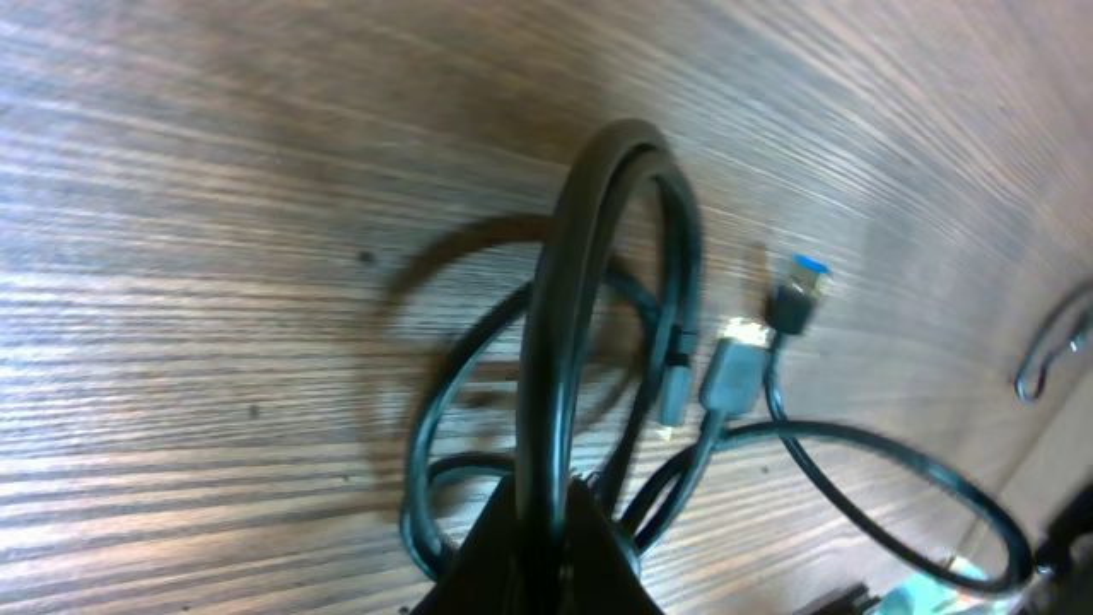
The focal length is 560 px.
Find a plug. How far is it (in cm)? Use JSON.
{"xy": [730, 390], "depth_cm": 18.8}
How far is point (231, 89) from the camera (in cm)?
8.7
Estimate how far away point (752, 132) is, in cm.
15.7
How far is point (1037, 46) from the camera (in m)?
0.229
